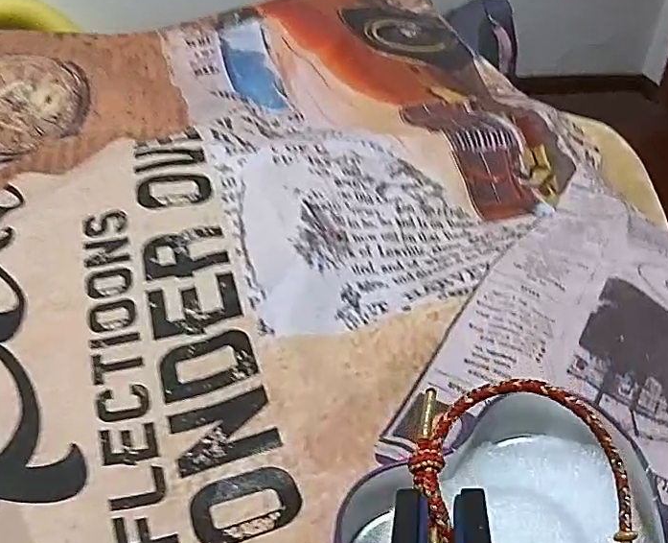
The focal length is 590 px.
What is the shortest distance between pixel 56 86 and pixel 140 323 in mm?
344

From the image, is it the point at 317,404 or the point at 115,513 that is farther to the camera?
the point at 317,404

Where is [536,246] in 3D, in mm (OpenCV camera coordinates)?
(107, -15, 304)

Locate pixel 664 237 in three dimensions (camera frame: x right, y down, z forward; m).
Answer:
(0.204, -0.027, 0.327)

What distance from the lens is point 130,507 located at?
0.192m

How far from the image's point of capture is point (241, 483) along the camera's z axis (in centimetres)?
20.1

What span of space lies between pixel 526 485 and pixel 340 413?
78mm

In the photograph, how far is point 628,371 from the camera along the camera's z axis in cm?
22.9

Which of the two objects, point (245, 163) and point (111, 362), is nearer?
point (111, 362)

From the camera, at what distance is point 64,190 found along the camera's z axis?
304mm

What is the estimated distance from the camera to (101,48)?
668 mm

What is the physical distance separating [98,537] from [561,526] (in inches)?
6.16

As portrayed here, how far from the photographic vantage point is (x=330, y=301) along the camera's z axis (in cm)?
26.4

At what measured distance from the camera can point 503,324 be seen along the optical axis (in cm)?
25.0

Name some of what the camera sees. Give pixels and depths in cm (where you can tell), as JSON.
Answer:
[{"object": "red-and-gold braided bracelet", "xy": [543, 447]}, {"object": "heart-shaped tin", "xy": [647, 512], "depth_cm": 14.7}, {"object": "printed blanket", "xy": [79, 338], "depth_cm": 24.2}]

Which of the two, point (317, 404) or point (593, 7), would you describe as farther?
point (593, 7)

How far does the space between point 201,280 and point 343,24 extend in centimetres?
48.0

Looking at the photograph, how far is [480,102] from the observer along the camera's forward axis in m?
0.559
